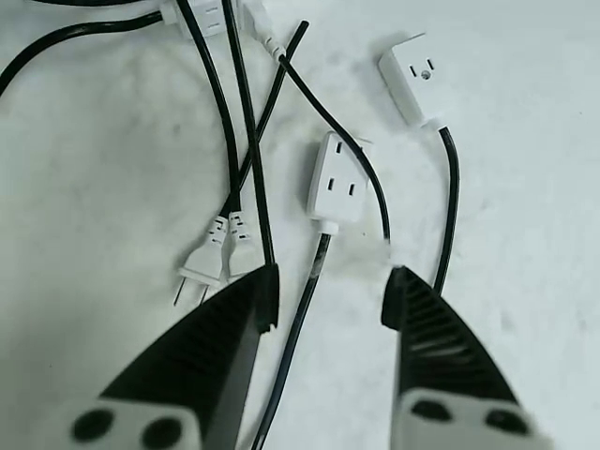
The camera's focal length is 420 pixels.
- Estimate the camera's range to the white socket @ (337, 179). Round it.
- Roughly 23 cm.
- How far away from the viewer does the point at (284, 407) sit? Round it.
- It's 23 cm away.
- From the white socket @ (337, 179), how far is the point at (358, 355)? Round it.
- It comes to 10 cm.
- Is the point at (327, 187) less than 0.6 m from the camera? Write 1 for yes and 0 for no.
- 1
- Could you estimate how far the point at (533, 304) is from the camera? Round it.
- Close to 26 cm.
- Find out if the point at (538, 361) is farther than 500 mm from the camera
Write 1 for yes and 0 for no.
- 0
